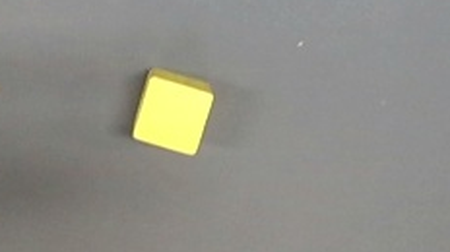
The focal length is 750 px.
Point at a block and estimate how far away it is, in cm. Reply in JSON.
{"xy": [173, 111], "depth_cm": 55.4}
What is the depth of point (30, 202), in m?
0.62
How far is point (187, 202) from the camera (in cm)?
61.9
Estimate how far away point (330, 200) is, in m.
0.61
